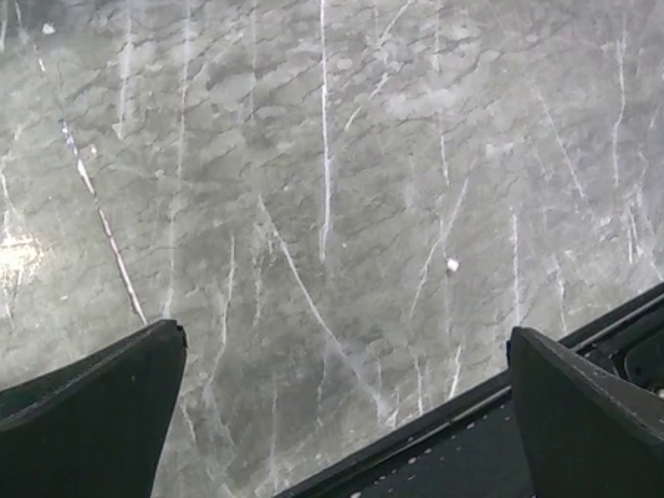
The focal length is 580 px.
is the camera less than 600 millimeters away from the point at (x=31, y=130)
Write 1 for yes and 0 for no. 1
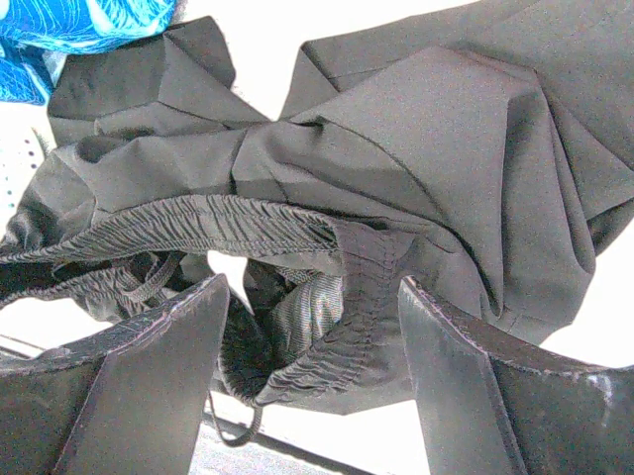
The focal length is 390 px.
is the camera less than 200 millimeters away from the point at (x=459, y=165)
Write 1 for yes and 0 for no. 1
